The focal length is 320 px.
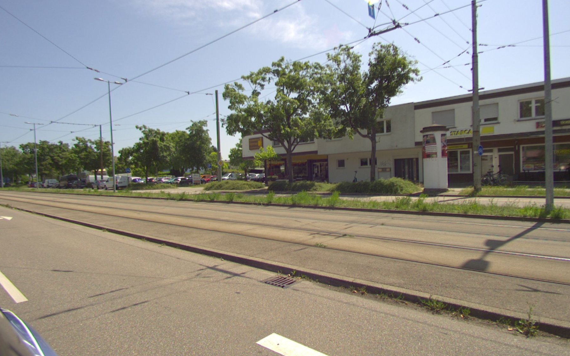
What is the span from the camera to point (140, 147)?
42.6 metres

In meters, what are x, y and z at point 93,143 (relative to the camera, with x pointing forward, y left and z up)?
(58.03, 35.39, 6.24)

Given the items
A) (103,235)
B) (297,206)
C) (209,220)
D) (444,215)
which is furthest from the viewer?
(297,206)

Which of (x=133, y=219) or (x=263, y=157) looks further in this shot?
(x=263, y=157)

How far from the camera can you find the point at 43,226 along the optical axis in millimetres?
11230

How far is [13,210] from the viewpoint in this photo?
18.6 m

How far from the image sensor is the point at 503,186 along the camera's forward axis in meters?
21.4

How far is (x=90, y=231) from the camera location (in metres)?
10.0

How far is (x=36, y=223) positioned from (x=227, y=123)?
15.8 metres

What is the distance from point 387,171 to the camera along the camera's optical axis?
30.6 metres

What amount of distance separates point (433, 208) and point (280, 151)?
91.3ft

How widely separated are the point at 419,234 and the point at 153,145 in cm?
4170

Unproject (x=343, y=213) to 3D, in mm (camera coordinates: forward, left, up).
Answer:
(11320, -2069, -1246)

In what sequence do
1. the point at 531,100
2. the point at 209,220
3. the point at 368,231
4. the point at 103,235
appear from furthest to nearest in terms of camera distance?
1. the point at 531,100
2. the point at 209,220
3. the point at 103,235
4. the point at 368,231

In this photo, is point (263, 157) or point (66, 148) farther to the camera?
point (66, 148)

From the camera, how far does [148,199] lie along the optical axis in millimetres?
22039

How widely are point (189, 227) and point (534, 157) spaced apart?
99.9ft

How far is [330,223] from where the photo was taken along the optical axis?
30.7 ft

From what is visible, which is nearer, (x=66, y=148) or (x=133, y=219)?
(x=133, y=219)

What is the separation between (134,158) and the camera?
4789 centimetres

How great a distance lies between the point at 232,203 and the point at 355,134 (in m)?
15.6

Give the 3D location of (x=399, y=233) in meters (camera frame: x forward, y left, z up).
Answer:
(7.39, -2.67, -1.27)

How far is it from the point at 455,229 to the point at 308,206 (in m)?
6.24
